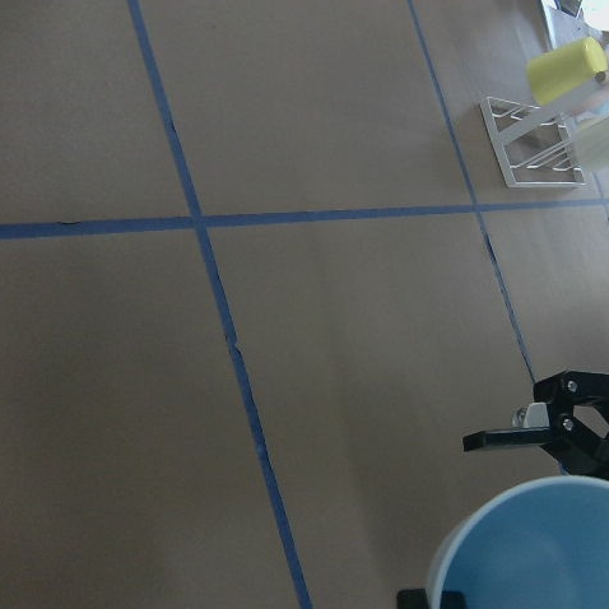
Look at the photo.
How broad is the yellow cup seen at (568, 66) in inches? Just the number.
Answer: 2
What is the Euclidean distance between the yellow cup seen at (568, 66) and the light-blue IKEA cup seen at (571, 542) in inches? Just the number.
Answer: 27
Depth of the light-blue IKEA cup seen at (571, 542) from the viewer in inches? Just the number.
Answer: 9
